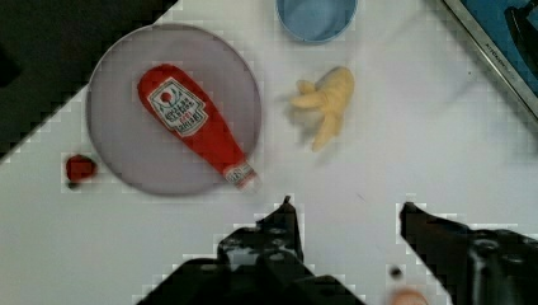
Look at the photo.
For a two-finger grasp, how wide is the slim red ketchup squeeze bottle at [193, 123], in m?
About 0.061 m.
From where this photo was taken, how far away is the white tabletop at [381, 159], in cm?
About 55.8 cm.
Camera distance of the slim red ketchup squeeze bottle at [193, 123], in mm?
About 514 mm.
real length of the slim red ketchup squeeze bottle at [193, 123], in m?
About 0.206 m.
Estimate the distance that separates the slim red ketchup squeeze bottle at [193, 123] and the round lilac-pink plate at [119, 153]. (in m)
About 0.121 m.
